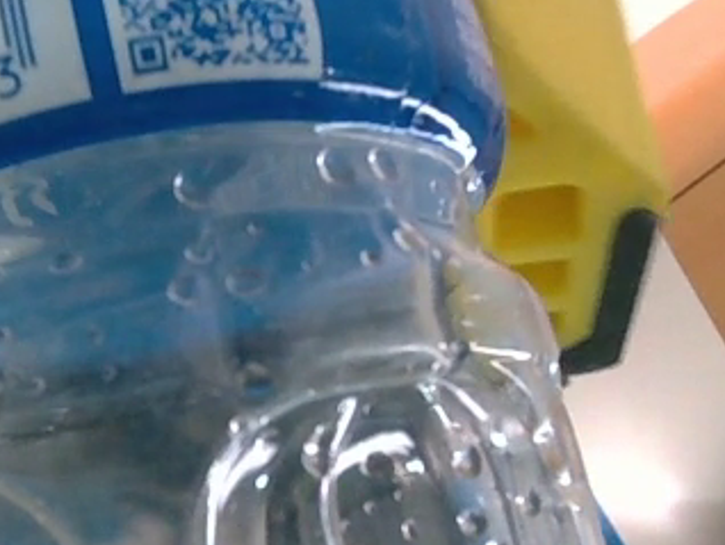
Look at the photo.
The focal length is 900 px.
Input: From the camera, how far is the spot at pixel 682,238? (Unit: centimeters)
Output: Close to 105.1 cm.
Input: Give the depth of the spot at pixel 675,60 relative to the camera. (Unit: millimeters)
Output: It's 1363 mm away.
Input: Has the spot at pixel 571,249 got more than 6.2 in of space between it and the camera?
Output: No
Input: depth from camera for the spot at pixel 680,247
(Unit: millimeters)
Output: Approximately 1049 mm.
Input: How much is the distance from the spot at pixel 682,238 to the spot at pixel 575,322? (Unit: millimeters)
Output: The distance is about 984 mm.
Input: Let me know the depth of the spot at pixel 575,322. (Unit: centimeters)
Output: It's 12.5 cm away.
